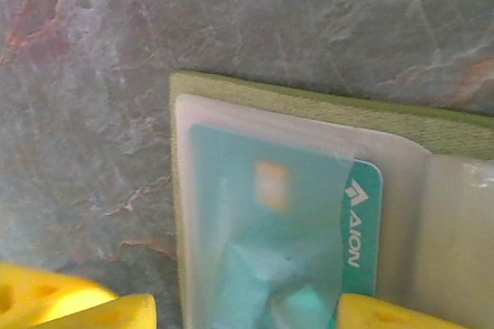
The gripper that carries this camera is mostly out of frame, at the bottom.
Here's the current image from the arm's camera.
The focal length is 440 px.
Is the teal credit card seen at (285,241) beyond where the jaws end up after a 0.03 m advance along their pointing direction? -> no
